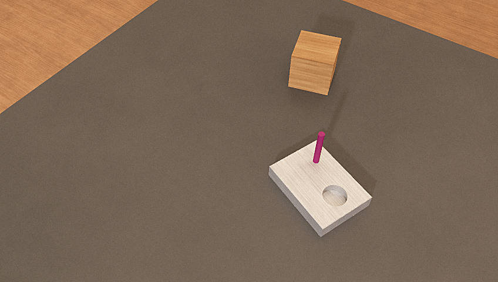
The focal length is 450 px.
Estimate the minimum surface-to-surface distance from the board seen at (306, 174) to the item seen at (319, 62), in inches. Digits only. 2.5
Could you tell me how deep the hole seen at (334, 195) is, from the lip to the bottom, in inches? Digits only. 0.3
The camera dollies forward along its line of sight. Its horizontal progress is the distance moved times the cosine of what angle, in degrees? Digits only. 52
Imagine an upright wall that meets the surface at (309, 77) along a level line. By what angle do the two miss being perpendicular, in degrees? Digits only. 90
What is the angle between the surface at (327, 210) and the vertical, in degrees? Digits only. 90
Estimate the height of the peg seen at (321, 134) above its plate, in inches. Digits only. 1.3
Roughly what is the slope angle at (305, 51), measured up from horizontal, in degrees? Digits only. 0
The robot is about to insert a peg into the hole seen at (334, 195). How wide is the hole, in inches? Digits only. 0.7
